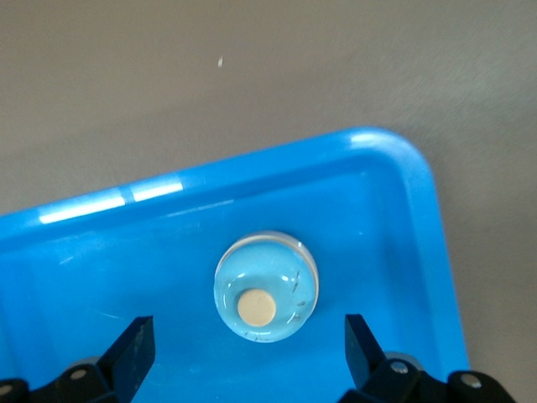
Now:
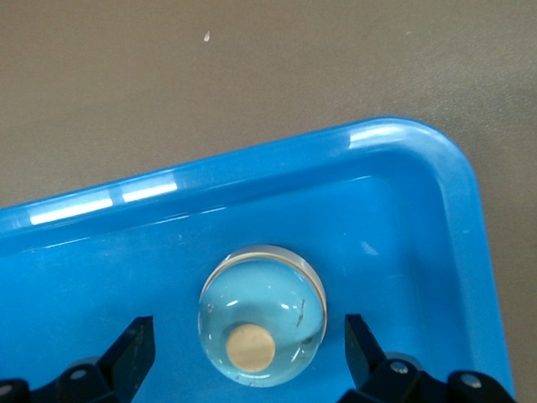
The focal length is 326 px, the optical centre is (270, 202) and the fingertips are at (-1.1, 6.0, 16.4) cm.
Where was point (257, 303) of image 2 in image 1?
[261, 275]
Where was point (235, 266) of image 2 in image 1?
[243, 247]
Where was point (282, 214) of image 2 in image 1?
[282, 205]
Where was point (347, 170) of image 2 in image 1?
[335, 168]
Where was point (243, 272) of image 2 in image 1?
[250, 251]
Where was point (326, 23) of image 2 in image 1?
[317, 49]
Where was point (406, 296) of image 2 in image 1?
[383, 273]
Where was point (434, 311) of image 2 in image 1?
[404, 284]
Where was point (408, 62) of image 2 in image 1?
[383, 81]
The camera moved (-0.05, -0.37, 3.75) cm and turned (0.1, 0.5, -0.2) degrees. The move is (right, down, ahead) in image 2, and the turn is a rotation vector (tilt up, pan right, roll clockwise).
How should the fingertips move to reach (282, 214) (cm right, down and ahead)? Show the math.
Match in image 1: (282, 205)
Lens distortion: small
Corrected for the turn = (282, 205) rotated by (-0.1, -0.5, 0.2) degrees = (279, 206)
Disparity in y = 206 - 214 = -8 px, too small to triangulate
Depth ≈ 16.7 cm
Right of the camera = (x - centre x) × depth / focal length = (282 - 270) × 16.7 / 326 = 0.6 cm
Down from the camera = (y - centre y) × depth / focal length = (214 - 202) × 16.7 / 326 = 0.6 cm
Offset = (right, down, depth) - fingertips = (0.6, 0.6, 16.7) - (-1.1, 6.0, 16.4) = (1.7, -5.4, 0.3) cm
Between the fingers? no
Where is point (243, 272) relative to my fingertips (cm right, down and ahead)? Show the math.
Match in image 1: (250, 251)
Lens distortion: small
Corrected for the turn = (250, 251) rotated by (-0.1, -0.5, 0.2) degrees = (247, 252)
Disparity in y = 252 - 272 = -20 px
Pixels from centre = 252 - 202 = 50 px
Depth = (focal length × move down - pixels from centre × move ahead) / disparity = (326 × (-0.37) - 50 × 3.75) / (-20) = (-120.62 - 187.5) / (-20) = -308.12 / (-20) = 15.4 cm
Right of the camera = (x - centre x) × depth / focal length = (243 - 270) × 15.4 / 326 = -1.3 cm
Down from the camera = (y - centre y) × depth / focal length = (272 - 202) × 15.4 / 326 = 3.3 cm
Offset = (right, down, depth) - fingertips = (-1.3, 3.3, 15.4) - (-1.1, 6.0, 16.4) = (-0.2, -2.7, -1.0) cm
Between the fingers? no
